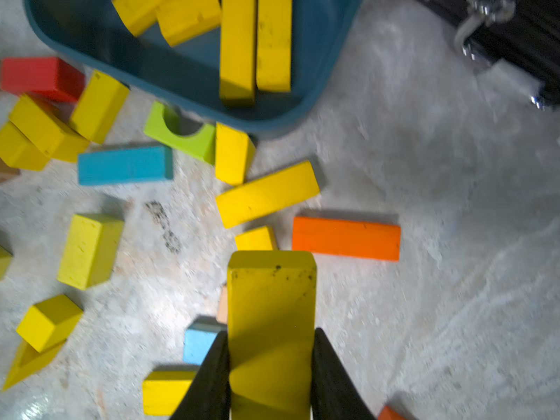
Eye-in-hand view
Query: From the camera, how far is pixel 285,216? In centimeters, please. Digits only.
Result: 22.0
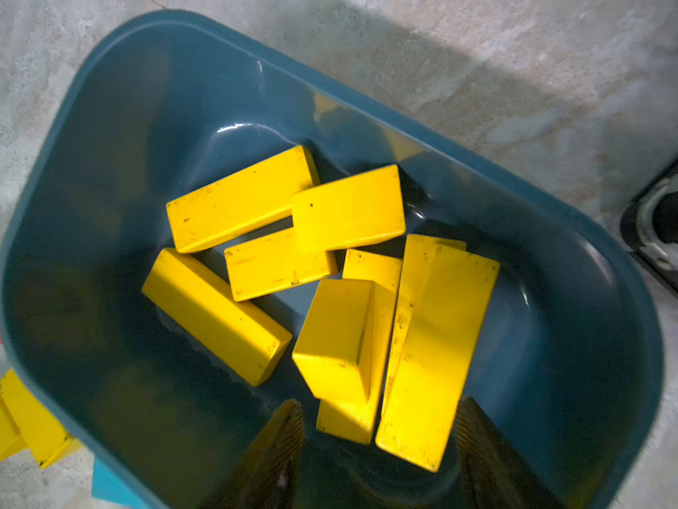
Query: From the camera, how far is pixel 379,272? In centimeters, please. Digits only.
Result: 13.8
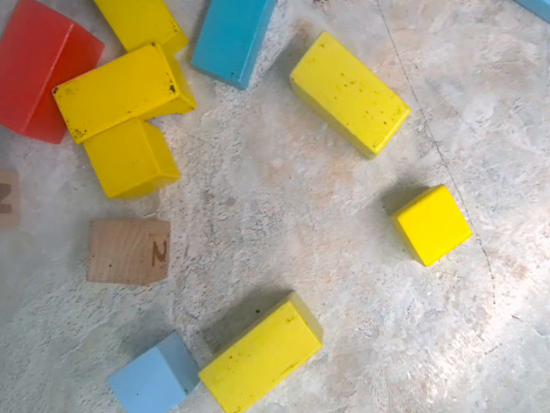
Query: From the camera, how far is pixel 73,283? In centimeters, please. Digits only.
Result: 26.0
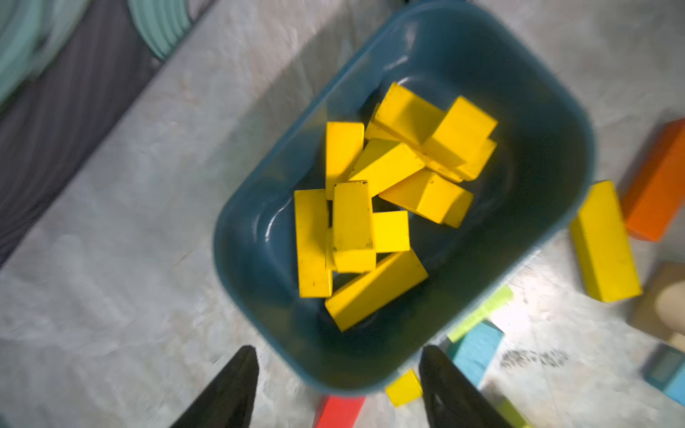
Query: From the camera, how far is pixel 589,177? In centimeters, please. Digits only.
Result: 15.0
